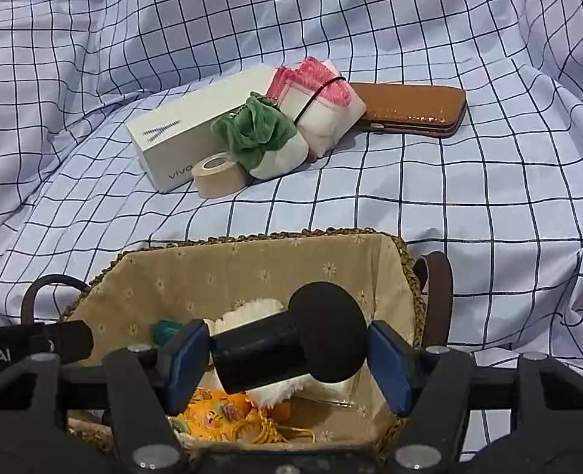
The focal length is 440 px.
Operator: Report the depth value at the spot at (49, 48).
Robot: 58.4cm
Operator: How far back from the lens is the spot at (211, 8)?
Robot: 59.1cm
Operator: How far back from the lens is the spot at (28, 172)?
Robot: 51.4cm
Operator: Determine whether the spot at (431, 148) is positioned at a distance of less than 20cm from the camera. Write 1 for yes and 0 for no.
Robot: 0
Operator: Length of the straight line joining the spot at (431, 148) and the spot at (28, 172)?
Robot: 49.1cm
